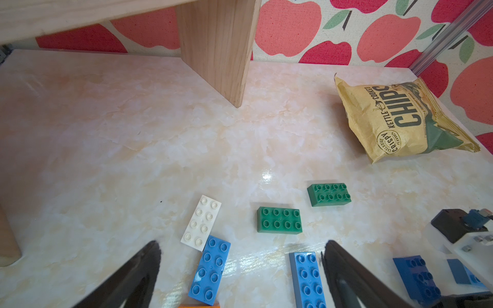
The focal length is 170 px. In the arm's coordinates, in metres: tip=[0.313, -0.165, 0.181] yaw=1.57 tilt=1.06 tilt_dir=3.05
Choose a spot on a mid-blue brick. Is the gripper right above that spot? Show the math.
Mid-blue brick: pixel (210, 269)
Going straight down, the gripper lands at: (224, 262)
Offset right in the image ≈ -0.017 m
Offset up in the image ≈ -0.007 m
Image right, in the arm's axes = (cos(yaw), sin(yaw)) = (cos(1.57), sin(1.57)) = (0.001, 1.000)
Image up, in the arm's axes = (-sin(yaw), cos(yaw)) = (-1.000, 0.001)
Move = offset right × image right + offset up × image up = -0.017 × (0.001, 1.000) + (-0.007) × (-1.000, 0.001) = (0.007, -0.017) m
Target = tip + move = (0.313, -0.165) + (0.007, -0.017) = (0.320, -0.182) m
Length of the move = √(0.007² + (-0.017)²) = 0.018 m
Lined up (within 0.02 m)? 0.018 < 0.02, so yes
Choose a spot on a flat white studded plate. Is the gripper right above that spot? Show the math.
Flat white studded plate: pixel (201, 222)
Going straight down, the gripper lands at: (224, 262)
Offset right in the image ≈ -0.035 m
Offset up in the image ≈ 0.044 m
Image right, in the arm's axes = (cos(yaw), sin(yaw)) = (cos(1.57), sin(1.57)) = (0.001, 1.000)
Image up, in the arm's axes = (-sin(yaw), cos(yaw)) = (-1.000, 0.001)
Move = offset right × image right + offset up × image up = -0.035 × (0.001, 1.000) + 0.044 × (-1.000, 0.001) = (-0.044, -0.035) m
Target = tip + move = (0.313, -0.165) + (-0.044, -0.035) = (0.269, -0.200) m
Length of the move = √((-0.044)² + (-0.035)²) = 0.056 m
Lined up (within 0.02 m)? 0.056 ≥ 0.02, so no
